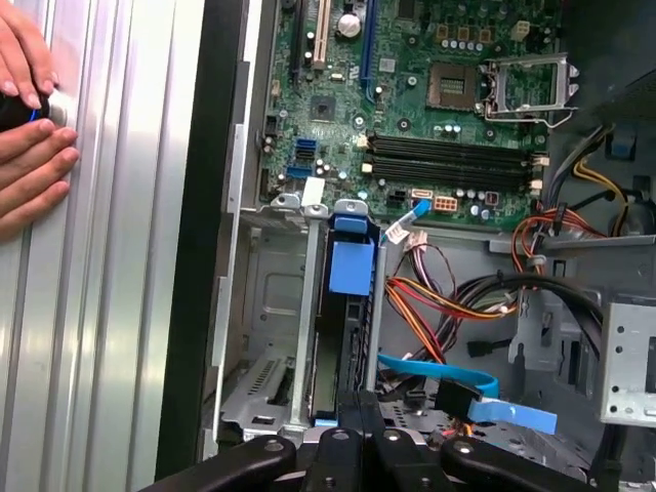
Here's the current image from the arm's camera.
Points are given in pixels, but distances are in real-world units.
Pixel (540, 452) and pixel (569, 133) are 27 centimeters apart.
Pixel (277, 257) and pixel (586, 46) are 30 centimeters apart.
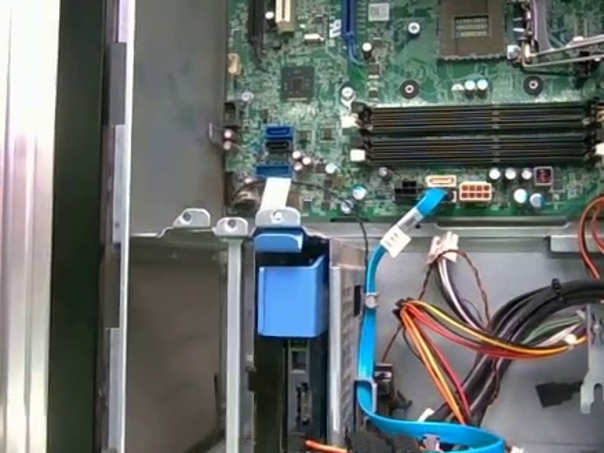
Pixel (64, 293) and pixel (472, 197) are 22 centimeters apart.
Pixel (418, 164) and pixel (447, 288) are 8 centimeters apart.
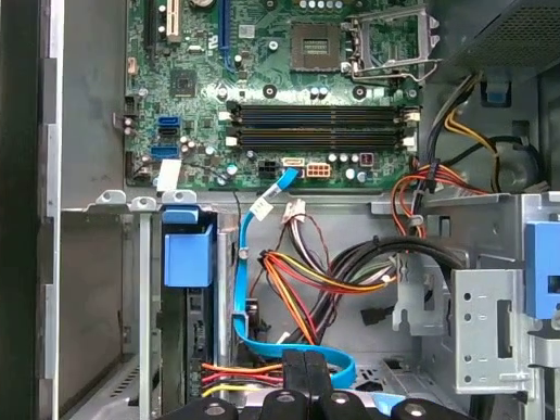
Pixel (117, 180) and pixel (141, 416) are 19 centimeters apart.
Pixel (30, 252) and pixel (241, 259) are 13 centimeters apart.
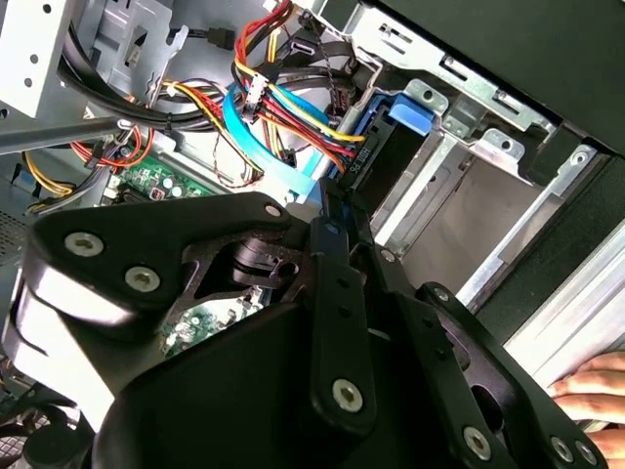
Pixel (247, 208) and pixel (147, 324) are 5 centimeters apart.
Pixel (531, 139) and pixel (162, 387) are 15 centimeters apart.
